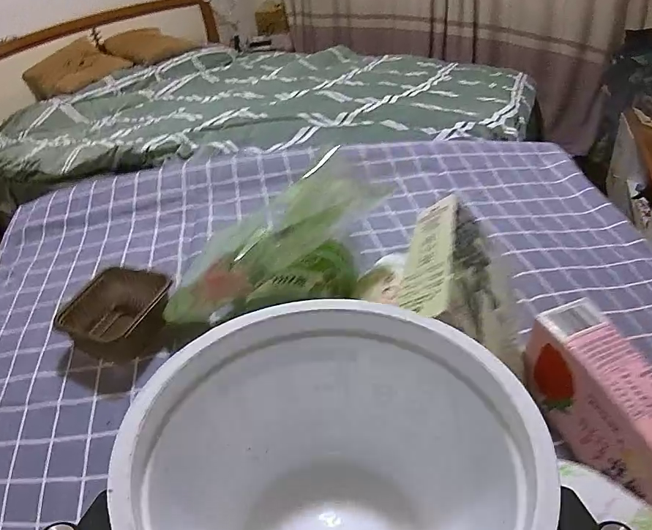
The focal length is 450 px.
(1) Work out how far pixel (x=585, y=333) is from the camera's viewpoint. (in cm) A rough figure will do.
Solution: About 20 centimetres
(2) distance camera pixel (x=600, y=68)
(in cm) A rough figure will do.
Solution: About 230 centimetres
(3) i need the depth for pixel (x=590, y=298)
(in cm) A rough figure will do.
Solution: About 29 centimetres
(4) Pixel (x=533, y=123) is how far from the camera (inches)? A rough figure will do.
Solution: About 65 inches
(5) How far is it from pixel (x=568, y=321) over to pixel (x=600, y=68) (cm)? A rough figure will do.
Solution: About 295 centimetres
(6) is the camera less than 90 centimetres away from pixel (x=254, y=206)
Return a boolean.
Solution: True
